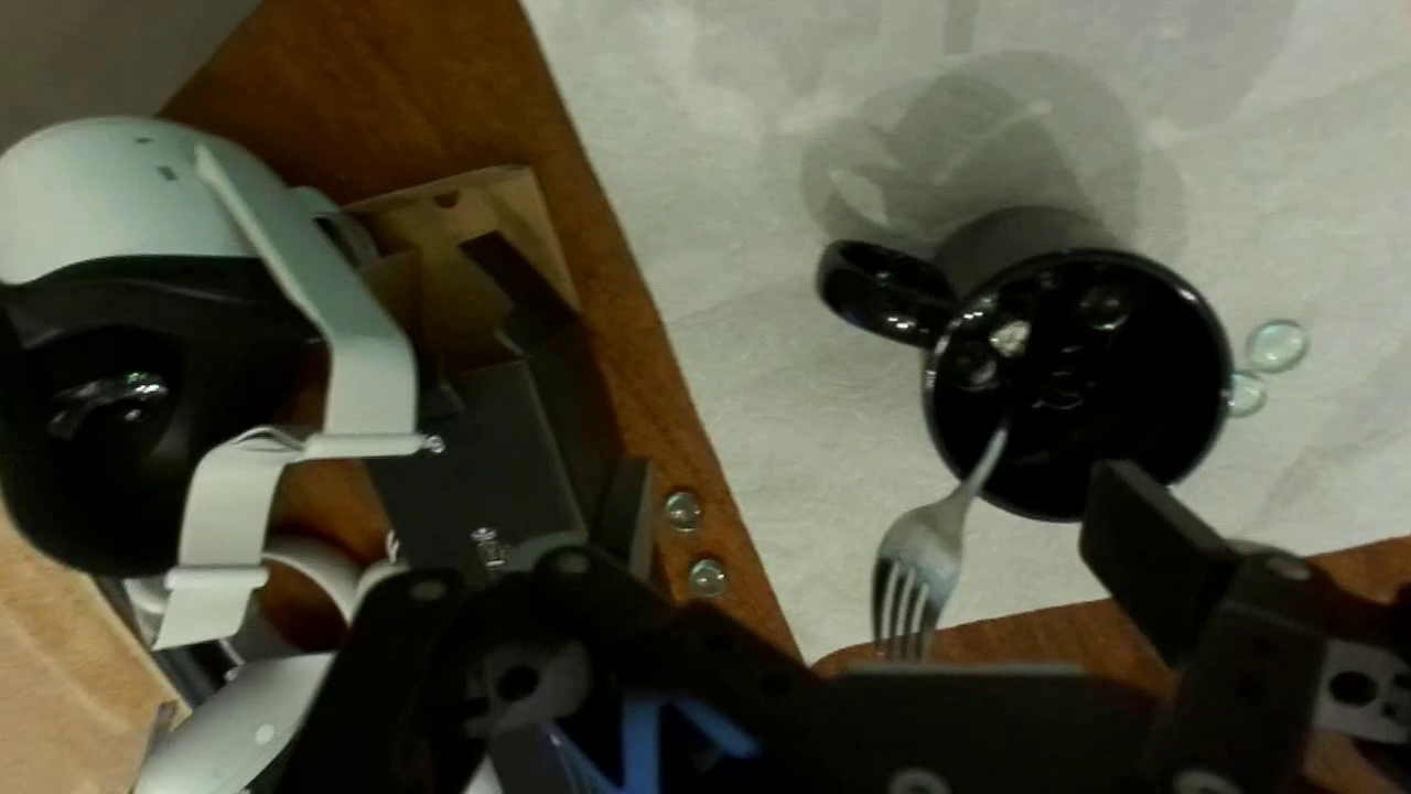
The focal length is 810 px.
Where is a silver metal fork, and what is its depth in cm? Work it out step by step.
Location: (927, 546)
Edges: (892, 523), (964, 548)
Size in pixels = sqrt((964 - 892)^2 + (548 - 523)^2) = 76 px
Actual size: about 2.1 cm
Depth = focal length * actual size / size in pixels = 810 * 2.1 / 76 = 22.4 cm
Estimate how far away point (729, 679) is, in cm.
8.5
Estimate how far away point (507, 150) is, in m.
0.33
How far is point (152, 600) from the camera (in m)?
0.34
